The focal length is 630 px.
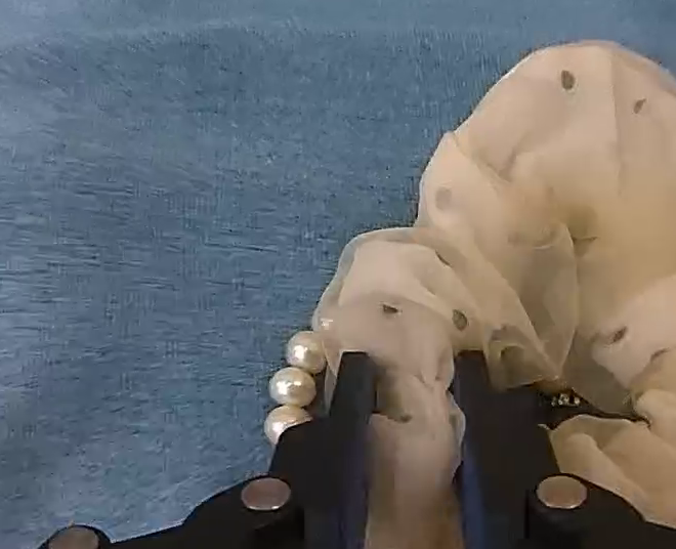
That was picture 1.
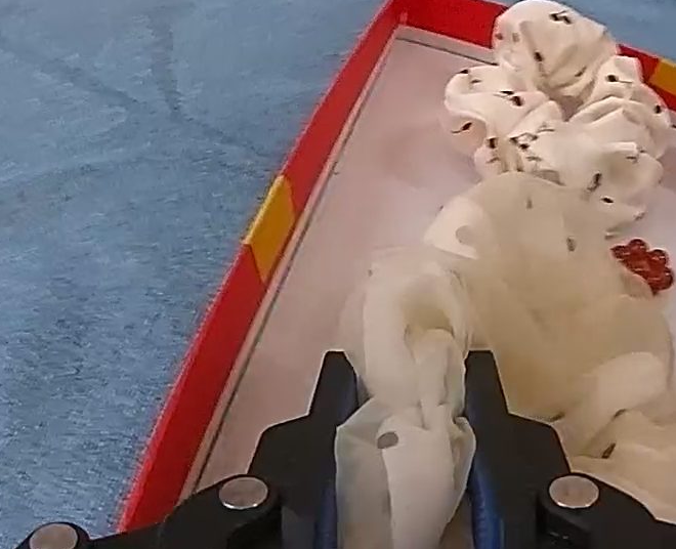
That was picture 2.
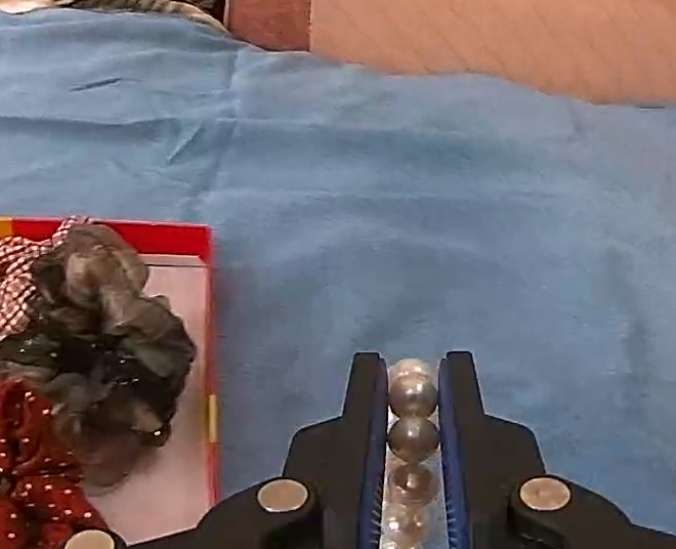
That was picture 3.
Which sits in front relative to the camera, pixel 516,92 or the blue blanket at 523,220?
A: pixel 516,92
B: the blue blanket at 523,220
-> B
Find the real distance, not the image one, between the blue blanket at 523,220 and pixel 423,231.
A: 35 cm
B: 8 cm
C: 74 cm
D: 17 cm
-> B
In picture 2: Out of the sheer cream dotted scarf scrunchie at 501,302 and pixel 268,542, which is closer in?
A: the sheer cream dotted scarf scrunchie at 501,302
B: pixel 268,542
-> B
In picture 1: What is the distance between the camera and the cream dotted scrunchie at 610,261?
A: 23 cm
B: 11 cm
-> B
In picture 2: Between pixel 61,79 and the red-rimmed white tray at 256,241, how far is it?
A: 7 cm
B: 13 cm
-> B
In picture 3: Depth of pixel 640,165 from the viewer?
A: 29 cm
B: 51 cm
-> B
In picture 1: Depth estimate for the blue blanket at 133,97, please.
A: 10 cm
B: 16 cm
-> B
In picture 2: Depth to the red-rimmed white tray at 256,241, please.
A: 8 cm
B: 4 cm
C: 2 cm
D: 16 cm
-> D
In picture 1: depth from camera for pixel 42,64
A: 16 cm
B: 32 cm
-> A
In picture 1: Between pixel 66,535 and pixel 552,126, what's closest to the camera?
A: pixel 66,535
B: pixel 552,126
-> A
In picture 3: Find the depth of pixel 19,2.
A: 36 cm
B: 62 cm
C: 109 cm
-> B
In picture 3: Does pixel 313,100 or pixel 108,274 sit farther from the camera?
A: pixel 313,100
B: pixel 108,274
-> A
